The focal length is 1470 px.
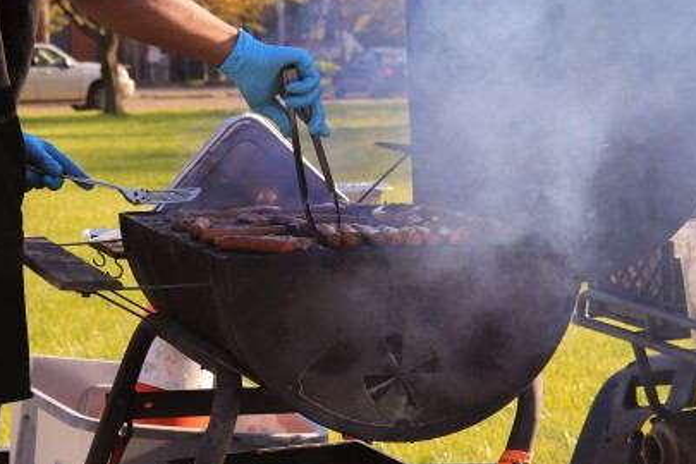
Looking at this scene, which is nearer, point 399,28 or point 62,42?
point 399,28

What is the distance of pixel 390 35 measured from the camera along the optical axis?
4266 centimetres

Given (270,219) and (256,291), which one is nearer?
(256,291)

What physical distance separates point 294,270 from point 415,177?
39.3 inches

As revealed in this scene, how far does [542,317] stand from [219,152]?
129 centimetres

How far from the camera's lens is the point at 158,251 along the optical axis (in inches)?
113

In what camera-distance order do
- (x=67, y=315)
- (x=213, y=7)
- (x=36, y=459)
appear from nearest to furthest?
1. (x=36, y=459)
2. (x=67, y=315)
3. (x=213, y=7)

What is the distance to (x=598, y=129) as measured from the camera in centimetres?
283

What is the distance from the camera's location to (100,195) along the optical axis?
1315 centimetres

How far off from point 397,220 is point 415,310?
0.38 meters

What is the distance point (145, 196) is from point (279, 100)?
21.1 inches

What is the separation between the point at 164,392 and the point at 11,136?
71cm

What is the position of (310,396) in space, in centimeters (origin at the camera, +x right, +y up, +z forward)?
(-7, -28, 256)

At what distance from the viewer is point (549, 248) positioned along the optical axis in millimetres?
2703

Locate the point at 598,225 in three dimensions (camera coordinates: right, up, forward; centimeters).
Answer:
(47, 1, 279)

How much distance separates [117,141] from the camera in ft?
66.2

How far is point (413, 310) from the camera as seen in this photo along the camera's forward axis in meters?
2.63

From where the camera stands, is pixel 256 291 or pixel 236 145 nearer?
pixel 256 291

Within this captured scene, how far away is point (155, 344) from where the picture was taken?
4233 millimetres

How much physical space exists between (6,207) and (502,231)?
3.05 ft

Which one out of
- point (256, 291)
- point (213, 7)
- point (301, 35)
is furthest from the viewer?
point (301, 35)

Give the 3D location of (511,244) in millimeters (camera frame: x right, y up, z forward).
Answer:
(292, -22, 2674)

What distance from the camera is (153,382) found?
13.2 ft
